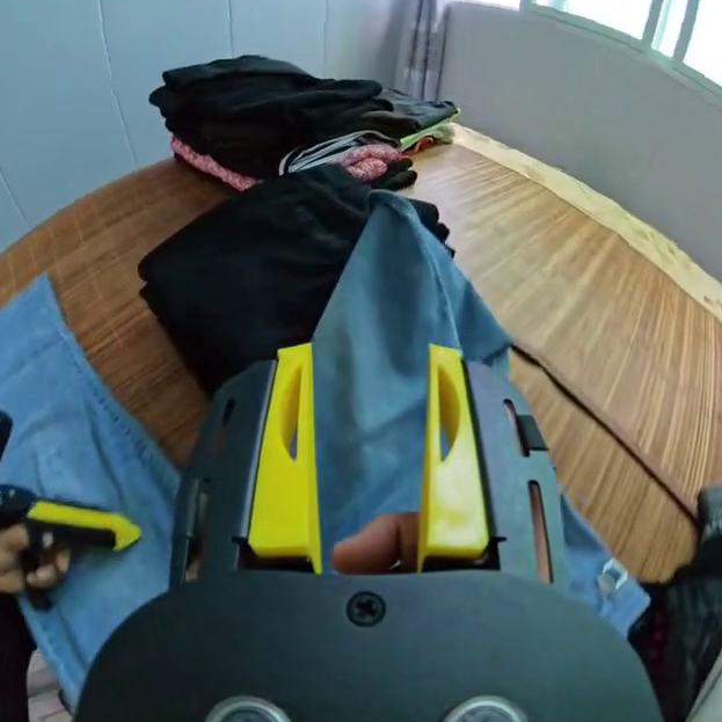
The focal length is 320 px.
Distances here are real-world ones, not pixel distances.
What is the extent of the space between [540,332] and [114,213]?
1039 millimetres

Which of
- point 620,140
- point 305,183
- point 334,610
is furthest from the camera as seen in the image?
point 620,140

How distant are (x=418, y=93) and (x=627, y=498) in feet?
8.485

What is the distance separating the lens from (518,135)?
1577mm

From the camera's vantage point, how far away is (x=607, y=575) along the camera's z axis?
0.265 m

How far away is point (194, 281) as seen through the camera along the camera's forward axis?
0.381m

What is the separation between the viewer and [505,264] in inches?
24.09

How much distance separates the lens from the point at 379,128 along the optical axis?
634 mm

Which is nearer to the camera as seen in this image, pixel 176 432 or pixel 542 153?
pixel 176 432

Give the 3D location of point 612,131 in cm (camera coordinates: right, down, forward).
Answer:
(131.5, -122.9, 114.4)

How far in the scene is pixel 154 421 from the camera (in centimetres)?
38.2

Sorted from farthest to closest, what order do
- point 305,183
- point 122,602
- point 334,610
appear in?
point 305,183
point 122,602
point 334,610

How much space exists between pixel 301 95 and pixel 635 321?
833mm

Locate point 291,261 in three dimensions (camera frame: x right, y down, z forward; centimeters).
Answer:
(-8.7, -12.4, 39.1)

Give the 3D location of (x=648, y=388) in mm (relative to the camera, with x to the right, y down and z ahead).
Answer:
(531, 49, 457)

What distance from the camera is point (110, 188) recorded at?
0.755m

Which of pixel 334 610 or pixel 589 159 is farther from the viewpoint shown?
pixel 589 159

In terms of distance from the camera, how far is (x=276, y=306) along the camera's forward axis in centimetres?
35.2

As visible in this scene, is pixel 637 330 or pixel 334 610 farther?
pixel 637 330

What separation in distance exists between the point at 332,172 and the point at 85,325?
0.513m

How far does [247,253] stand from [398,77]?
245.6 cm

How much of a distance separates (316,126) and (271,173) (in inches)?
5.01

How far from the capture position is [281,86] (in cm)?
57.1
